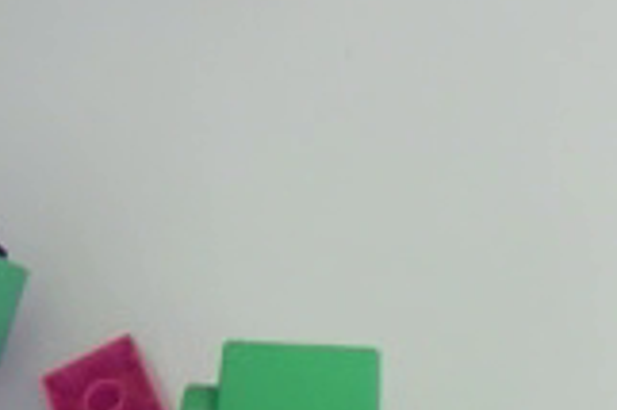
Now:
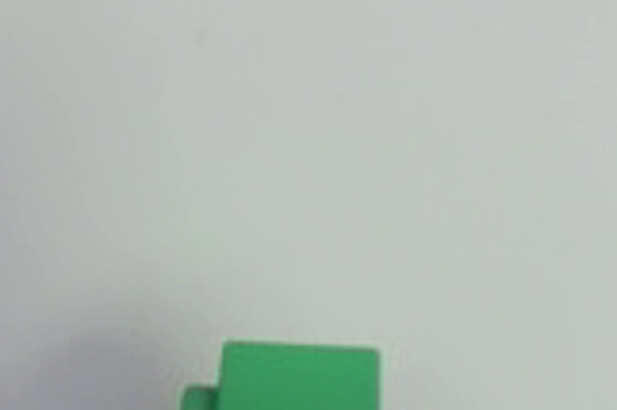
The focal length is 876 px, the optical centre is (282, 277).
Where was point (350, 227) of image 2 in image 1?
[467, 166]
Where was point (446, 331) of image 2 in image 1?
[538, 223]
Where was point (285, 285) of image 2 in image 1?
[429, 205]
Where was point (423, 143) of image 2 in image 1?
[510, 108]
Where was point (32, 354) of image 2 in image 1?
[263, 265]
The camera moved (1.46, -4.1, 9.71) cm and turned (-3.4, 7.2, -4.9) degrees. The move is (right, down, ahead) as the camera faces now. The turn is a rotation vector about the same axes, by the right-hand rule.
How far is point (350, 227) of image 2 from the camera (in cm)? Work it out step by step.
In image 1: (467, 166)
Lens distortion: small
Corrected for the turn = (467, 166) rotated by (3.4, -7.2, 4.9) degrees = (366, 127)
Shift in y = 127 - 227 = -100 px
Pixels from centre = 127 - 277 = -150 px
Depth = (focal length · move down - pixels from centre · move ahead) / shift = (876 · (-4.1) - (-150) · 9.71) / (-100) = (-3591.6 - (-1456.5)) / (-100) = -2135.1 / (-100) = 21.4 cm
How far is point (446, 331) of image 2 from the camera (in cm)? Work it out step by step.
In image 1: (538, 223)
Lens distortion: too large to triangulate
Estimated depth ≈ 19.2 cm
